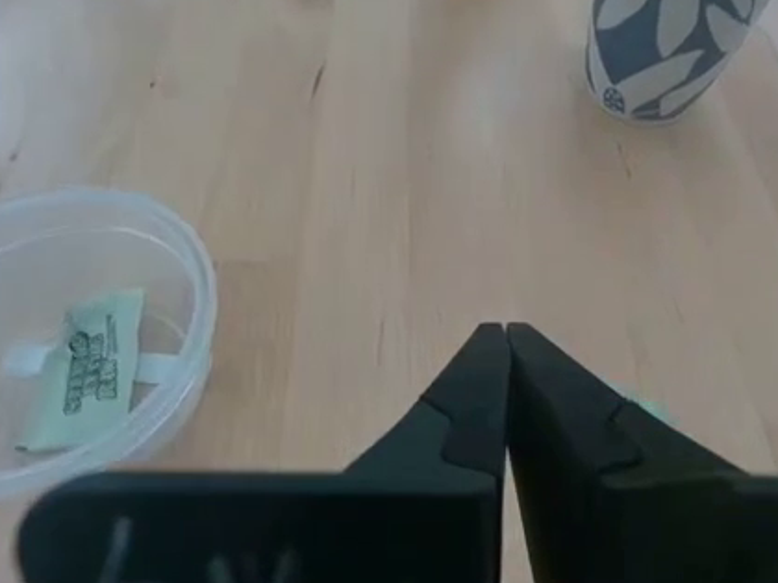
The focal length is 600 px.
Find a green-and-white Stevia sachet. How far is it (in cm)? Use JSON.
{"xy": [89, 365], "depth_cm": 21.9}
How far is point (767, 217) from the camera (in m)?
0.301
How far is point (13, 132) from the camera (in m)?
0.296
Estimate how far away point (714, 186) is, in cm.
31.1
